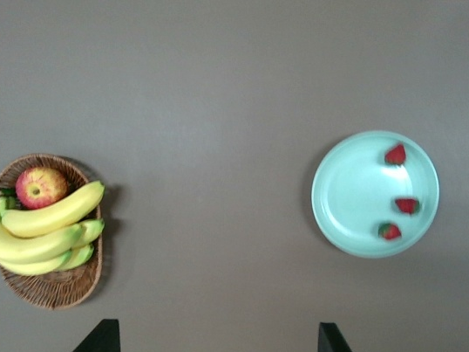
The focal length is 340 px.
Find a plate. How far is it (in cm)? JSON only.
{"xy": [356, 188], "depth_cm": 55.9}
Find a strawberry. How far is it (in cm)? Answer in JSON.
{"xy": [396, 156], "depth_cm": 52.4}
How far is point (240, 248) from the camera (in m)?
0.60
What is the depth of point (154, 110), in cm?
57.6
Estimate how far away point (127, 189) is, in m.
0.60
